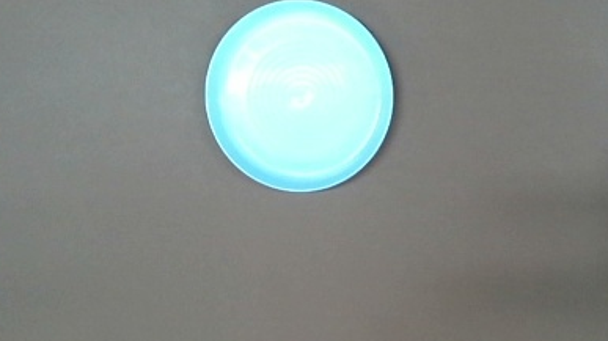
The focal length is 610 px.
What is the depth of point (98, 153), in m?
0.626
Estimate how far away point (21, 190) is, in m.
0.635
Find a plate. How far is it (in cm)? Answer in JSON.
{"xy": [300, 79], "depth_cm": 60.1}
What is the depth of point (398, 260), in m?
0.634
